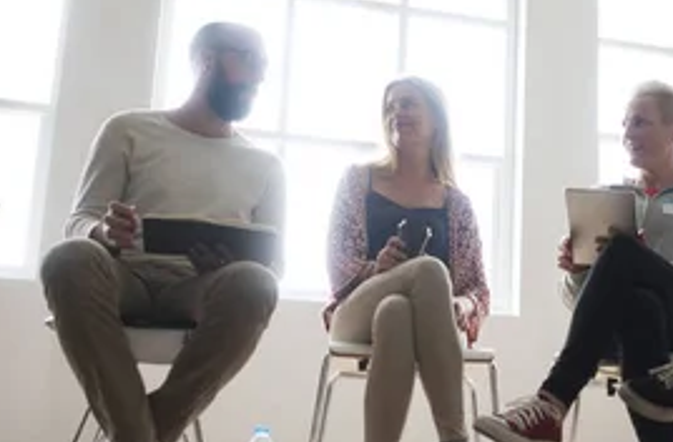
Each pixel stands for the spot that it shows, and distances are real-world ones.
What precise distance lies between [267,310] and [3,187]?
2407 millimetres

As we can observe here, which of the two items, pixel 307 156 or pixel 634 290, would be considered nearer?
pixel 634 290

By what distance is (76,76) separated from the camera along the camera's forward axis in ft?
13.3

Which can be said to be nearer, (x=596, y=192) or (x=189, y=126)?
(x=596, y=192)

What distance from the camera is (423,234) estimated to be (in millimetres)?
2315

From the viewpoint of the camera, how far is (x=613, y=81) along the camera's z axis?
451 cm

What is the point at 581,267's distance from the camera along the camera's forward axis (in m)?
2.01

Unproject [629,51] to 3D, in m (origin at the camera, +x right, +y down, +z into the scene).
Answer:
(1.42, -0.83, 4.56)

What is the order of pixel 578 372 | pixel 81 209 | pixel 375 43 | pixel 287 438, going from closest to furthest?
pixel 578 372 → pixel 81 209 → pixel 287 438 → pixel 375 43

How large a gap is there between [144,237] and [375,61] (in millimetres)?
2631

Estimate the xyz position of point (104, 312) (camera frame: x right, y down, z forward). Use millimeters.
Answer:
(-427, 175, 1890)

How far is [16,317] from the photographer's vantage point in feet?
12.4

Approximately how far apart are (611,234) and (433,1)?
9.07 feet

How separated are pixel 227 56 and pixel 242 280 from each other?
641 millimetres

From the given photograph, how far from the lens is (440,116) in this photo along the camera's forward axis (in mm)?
2463

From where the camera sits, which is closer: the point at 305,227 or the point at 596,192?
the point at 596,192

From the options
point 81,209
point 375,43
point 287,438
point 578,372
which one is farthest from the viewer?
point 375,43

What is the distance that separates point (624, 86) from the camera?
4527 millimetres

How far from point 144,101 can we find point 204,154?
1829 millimetres

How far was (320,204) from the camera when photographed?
13.7ft

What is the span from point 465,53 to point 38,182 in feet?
6.24

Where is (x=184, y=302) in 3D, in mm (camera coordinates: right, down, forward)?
(-300, 167, 2011)

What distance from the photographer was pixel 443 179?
96.6 inches
